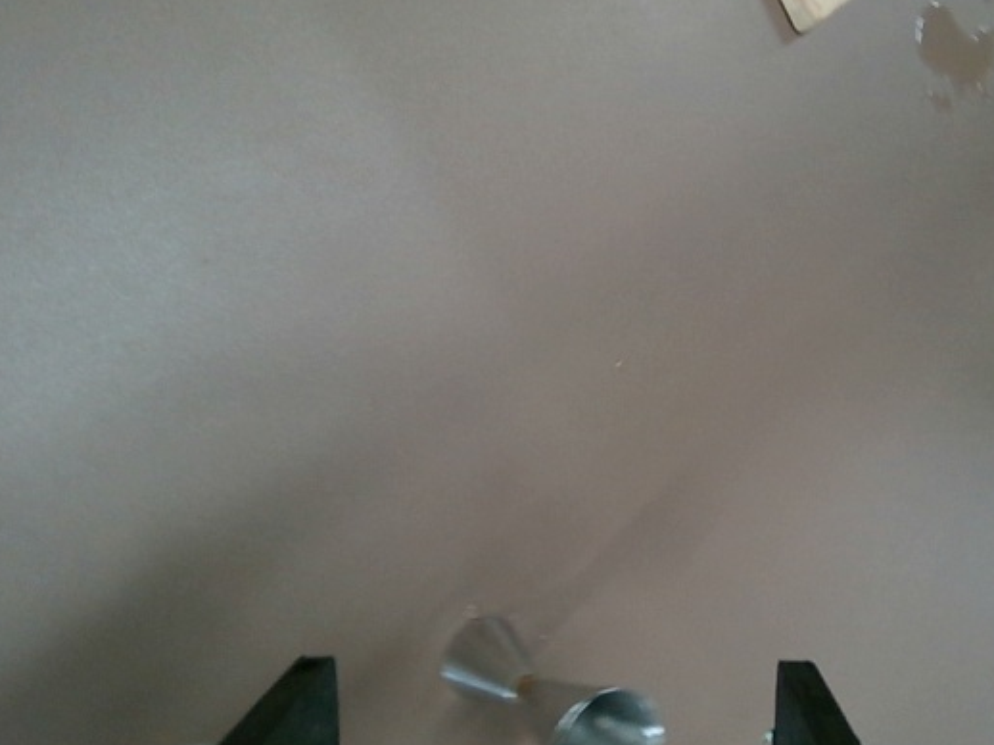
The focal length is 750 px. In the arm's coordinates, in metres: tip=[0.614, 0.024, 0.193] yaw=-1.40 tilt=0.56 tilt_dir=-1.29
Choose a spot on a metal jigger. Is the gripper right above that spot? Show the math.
Metal jigger: at (603, 736)
Going straight down, the gripper lands at: (348, 520)
Offset right in the image ≈ 0.076 m
Offset up in the image ≈ -0.082 m
Image right, in the arm's axes = (cos(yaw), sin(yaw)) = (cos(-1.40), sin(-1.40)) = (0.170, -0.985)
Image up, in the arm's axes = (-sin(yaw), cos(yaw)) = (0.985, 0.170)
Move = offset right * image right + offset up * image up = 0.076 * (0.170, -0.985) + (-0.082) * (0.985, 0.170) = (-0.068, -0.089) m
Target = tip + move = (0.614, 0.024) + (-0.068, -0.089) = (0.546, -0.065) m
Length of the move = sqrt((-0.068)^2 + (-0.089)^2) = 0.112 m
Lined up (within 0.02 m)? 0.112 >= 0.02, so no
